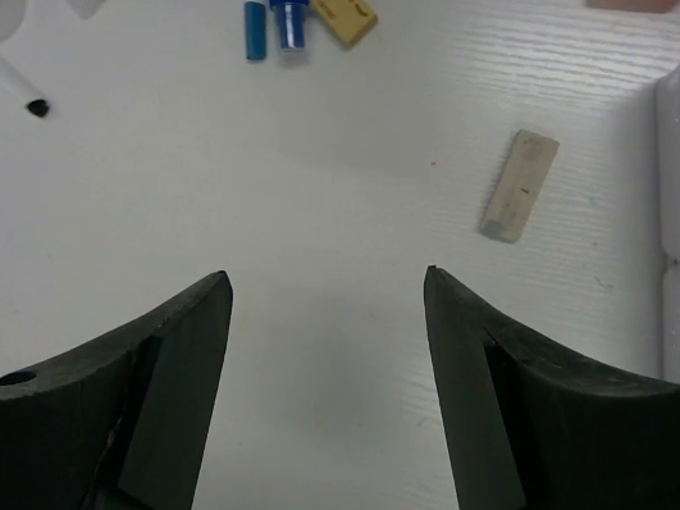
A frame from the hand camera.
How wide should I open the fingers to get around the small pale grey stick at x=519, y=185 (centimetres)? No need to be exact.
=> Around 2 cm, I'd say.
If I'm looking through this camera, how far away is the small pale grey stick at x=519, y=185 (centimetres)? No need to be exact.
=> Roughly 26 cm.
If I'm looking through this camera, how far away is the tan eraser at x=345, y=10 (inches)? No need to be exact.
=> The depth is 11 in.
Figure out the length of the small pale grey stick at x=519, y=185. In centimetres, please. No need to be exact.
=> About 6 cm, I think.
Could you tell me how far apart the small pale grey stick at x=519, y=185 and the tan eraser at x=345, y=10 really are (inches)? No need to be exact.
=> Around 5 in, point to point.
